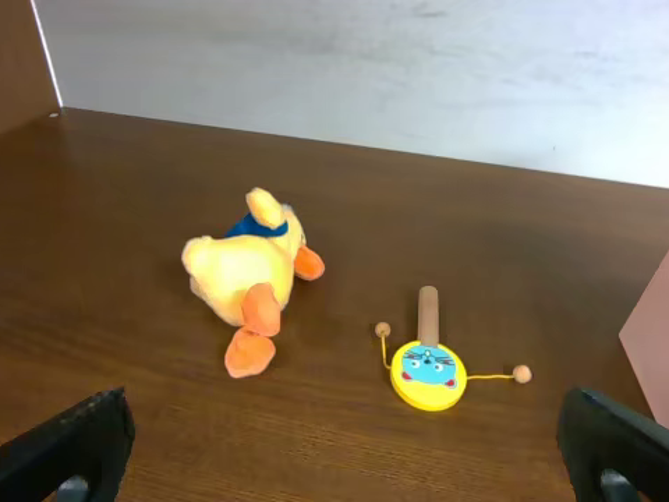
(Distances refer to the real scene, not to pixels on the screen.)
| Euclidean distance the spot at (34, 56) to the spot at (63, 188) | 0.261 m |
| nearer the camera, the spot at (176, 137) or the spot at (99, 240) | the spot at (99, 240) |
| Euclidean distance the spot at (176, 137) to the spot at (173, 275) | 0.301 m |
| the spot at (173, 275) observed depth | 0.380 m |
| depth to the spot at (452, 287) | 0.382 m |
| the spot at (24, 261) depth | 0.386 m |
